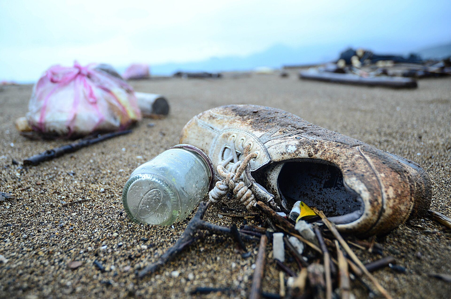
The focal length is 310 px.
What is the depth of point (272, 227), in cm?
30.0
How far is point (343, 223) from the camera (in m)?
0.276
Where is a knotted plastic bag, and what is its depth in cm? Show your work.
Position in the image: (81, 101)
Edges: (29, 104), (135, 99)
Size in the image = sqrt((135 - 29)^2 + (104 - 99)^2) = 106 px
Physical size ≈ 20.5 cm
Distance from the camera = focal length * physical size / size in the image = 310 * 20.5 / 106 = 60.0 cm
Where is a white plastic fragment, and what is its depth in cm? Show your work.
Position in the image: (278, 246)
Edges: (277, 232), (280, 261)
Size in the image = sqrt((280 - 277)^2 + (261 - 232)^2) = 29 px
Physical size ≈ 2.5 cm
Distance from the camera = focal length * physical size / size in the image = 310 * 2.5 / 29 = 26.7 cm
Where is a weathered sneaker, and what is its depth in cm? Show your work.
Position in the image: (311, 168)
Edges: (187, 124), (427, 207)
Size in the image = sqrt((427 - 187)^2 + (207 - 124)^2) = 254 px
Physical size ≈ 27.1 cm
Distance from the camera = focal length * physical size / size in the image = 310 * 27.1 / 254 = 33.1 cm
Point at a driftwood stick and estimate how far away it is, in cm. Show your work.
Position in the image: (188, 239)
Edges: (138, 273), (224, 226)
Size in the image = sqrt((224 - 138)^2 + (273 - 226)^2) = 98 px
Physical size ≈ 9.0 cm
Distance from the camera = focal length * physical size / size in the image = 310 * 9.0 / 98 = 28.5 cm
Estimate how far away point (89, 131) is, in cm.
59.5
